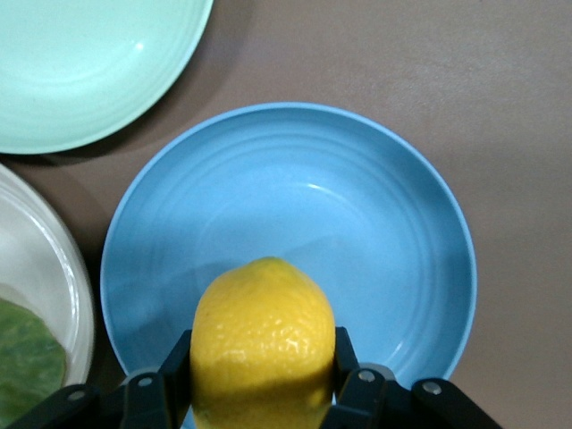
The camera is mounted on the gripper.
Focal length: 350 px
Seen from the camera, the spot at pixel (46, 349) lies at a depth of 7.7 inches.
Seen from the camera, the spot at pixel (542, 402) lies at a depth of 8.8 inches.
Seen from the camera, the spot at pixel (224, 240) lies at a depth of 8.0 inches.
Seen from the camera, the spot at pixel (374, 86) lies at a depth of 7.8 inches.
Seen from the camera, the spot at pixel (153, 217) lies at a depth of 7.4 inches.
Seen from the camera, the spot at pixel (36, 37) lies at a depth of 7.5 inches.
